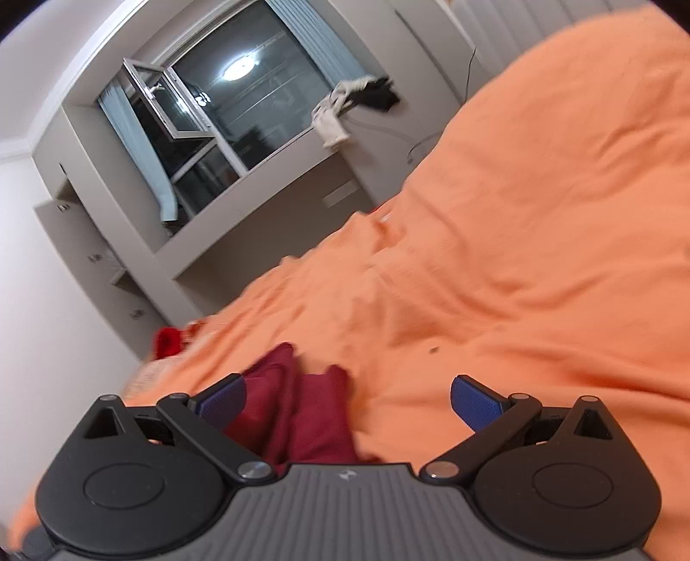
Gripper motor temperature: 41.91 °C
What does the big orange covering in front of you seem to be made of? It seems to be made of soft, wrinkled fabric.
Can you measure the spot at pixel (240, 335) to the spot at pixel (79, 382) (metres)? 1.74 metres
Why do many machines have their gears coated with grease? Grease reduces friction and wear between the gear teeth as they turn.
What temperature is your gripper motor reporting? 41.91 °C
Can you tell how far the spot at pixel (79, 382) is from the camera (metres)? 1.41 metres
Could you work out the distance between the garment located at (301, 409) and the spot at pixel (310, 199) (metres)? 2.16 metres
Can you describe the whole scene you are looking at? I'm looking across a rumpled orange covering in a room, with a dark red piece of cloth lying on it just beyond my gripper. In the background there is a window with blue curtains and one pane open, with some light and dark cloth near the sill. The view is tilted, and there are pale walls and cabinet doors on the left.
From the spot at pixel (230, 152), how far is the spot at pixel (161, 389) (metres)? 2.15 metres
